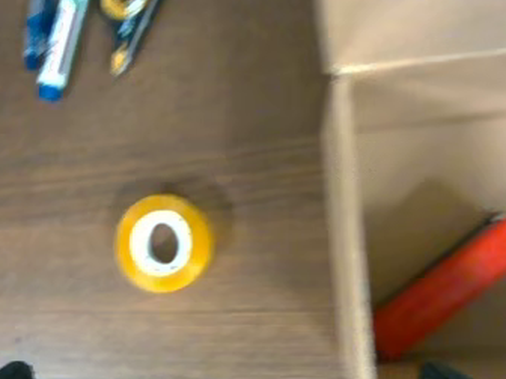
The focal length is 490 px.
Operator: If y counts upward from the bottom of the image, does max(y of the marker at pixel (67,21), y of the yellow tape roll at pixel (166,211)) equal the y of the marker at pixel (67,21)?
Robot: Yes.
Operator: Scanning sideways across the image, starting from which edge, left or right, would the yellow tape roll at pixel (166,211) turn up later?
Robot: Right.
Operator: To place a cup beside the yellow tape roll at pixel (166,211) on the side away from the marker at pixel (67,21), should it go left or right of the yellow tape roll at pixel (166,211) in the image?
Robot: Right.
